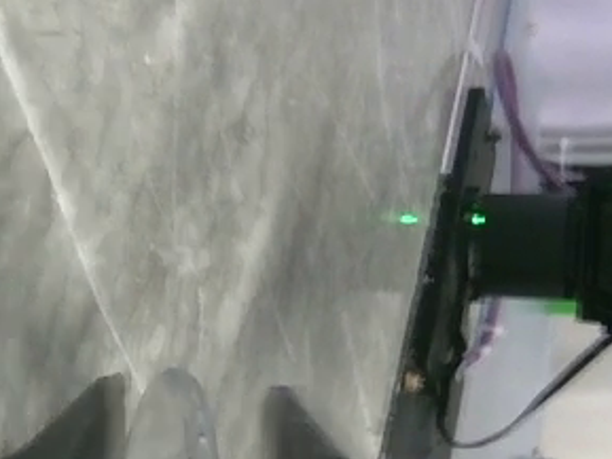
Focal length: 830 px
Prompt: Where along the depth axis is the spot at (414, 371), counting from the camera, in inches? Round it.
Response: 17 inches

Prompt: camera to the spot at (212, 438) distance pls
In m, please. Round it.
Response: 0.24 metres

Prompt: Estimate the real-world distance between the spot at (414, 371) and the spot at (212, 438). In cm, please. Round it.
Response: 21 centimetres

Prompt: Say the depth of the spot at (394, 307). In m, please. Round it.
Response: 0.41 metres

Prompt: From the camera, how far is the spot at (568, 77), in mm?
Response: 784 millimetres

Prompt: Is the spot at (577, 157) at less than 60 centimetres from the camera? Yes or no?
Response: No

